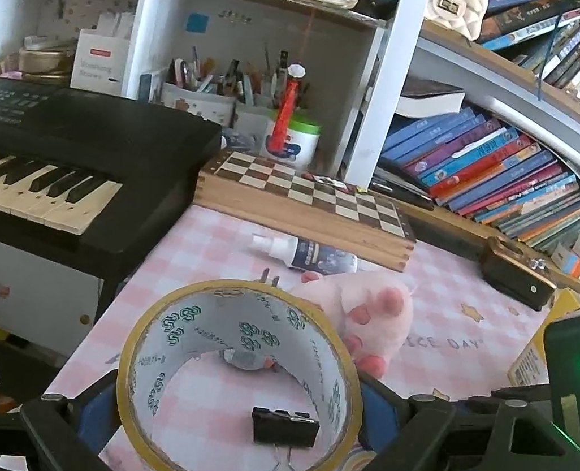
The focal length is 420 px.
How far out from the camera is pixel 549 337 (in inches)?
6.00

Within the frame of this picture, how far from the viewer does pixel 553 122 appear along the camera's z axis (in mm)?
703

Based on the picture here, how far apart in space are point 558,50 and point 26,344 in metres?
1.432

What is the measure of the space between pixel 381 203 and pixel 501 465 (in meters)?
0.566

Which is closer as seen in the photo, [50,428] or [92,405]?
[50,428]

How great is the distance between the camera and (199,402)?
26.4 centimetres

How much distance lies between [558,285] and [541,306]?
0.565 ft

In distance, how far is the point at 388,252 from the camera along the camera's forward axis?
528 mm

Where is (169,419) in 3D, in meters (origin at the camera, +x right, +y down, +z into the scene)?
(-0.075, 0.117, 0.243)

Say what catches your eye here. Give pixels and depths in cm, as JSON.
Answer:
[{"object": "tape roll", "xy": [239, 387], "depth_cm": 28.9}]

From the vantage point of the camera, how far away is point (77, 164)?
0.474 metres

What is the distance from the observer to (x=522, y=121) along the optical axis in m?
0.630

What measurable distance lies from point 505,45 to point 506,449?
710 millimetres

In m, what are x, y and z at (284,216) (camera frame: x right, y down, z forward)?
(-0.007, -0.024, 0.520)

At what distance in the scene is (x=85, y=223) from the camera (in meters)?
0.391

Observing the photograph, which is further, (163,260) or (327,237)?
(327,237)

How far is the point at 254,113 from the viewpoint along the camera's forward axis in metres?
0.783

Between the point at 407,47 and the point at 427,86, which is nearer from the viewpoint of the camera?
the point at 407,47
